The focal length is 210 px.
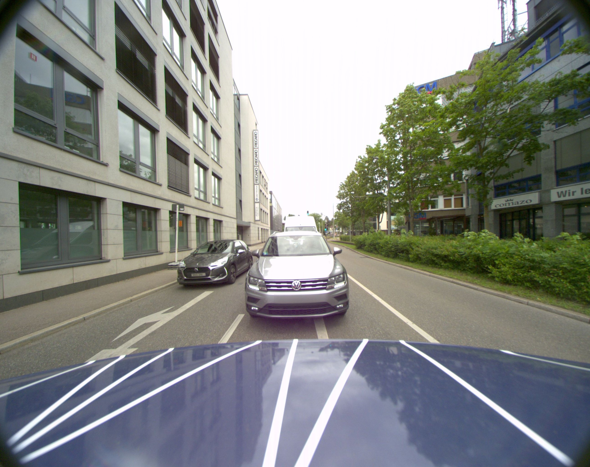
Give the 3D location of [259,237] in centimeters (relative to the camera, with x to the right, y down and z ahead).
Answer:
(-614, 36, 3450)

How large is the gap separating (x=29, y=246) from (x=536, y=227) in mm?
26804

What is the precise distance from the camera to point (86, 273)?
19.8ft

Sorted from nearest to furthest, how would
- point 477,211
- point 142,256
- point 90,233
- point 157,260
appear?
point 90,233
point 142,256
point 157,260
point 477,211

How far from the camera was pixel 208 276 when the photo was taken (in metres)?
6.06

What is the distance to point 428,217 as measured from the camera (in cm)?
2777

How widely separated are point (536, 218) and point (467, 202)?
612cm

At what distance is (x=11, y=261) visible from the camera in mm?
4433

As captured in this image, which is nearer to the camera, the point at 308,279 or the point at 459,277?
the point at 308,279

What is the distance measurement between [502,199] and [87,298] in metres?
23.7

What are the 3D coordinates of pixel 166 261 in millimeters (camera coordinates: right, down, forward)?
(-6071, 1185, 9685)

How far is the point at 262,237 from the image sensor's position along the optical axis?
127 feet

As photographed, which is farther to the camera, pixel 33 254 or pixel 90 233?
pixel 90 233

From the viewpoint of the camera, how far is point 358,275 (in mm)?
8324

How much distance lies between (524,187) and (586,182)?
3.12 m

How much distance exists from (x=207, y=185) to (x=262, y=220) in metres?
21.9

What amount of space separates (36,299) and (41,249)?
121 cm

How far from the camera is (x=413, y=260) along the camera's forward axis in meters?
9.58

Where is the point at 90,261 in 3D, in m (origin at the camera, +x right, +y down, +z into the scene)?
(-6.29, 0.80, 6.35)

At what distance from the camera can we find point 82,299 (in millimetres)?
5579

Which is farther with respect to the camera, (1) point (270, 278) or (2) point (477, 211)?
(2) point (477, 211)

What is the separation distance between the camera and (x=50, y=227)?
5.34 meters

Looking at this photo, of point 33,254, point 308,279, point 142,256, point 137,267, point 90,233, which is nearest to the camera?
point 308,279
